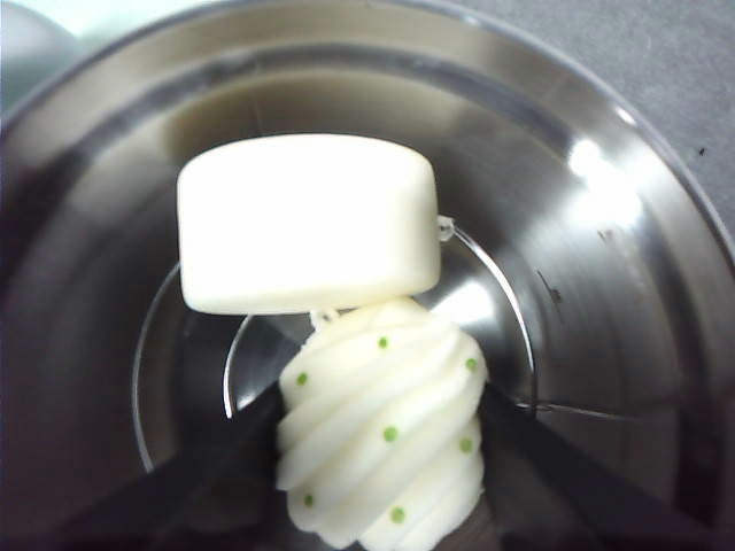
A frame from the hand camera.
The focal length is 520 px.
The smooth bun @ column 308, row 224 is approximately 0.036 m in width.
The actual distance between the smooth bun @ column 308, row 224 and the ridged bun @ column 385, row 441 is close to 0.044 m.
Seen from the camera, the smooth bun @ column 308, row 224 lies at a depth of 0.102 m.
